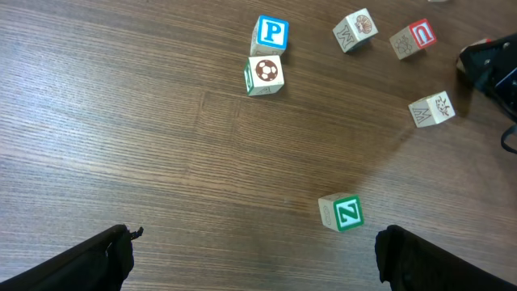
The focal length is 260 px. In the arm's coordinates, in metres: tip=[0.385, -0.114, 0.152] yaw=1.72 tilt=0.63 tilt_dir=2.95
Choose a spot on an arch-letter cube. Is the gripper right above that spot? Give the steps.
Arch-letter cube: at (271, 27)
Going straight down, the gripper lands at: (217, 202)
Offset right in the picture ≈ 0.045 m
Offset up in the picture ≈ 0.167 m
Picture right, in the arm's axes = (cos(yaw), sin(yaw)) = (cos(1.72), sin(1.72)) = (-0.149, 0.989)
Picture up, in the arm's axes = (-sin(yaw), cos(yaw)) = (-0.989, -0.149)
Move = offset right · picture right + offset up · picture up = 0.045 · (-0.149, 0.989) + 0.167 · (-0.989, -0.149) = (-0.172, 0.020) m
Goal = tip + move = (0.385, -0.114) + (-0.172, 0.020) = (0.213, -0.094) m
Distance to move = √((-0.172)² + 0.020²) = 0.173 m
Lined up (within 0.02 m)? 0.173 ≥ 0.02, so no
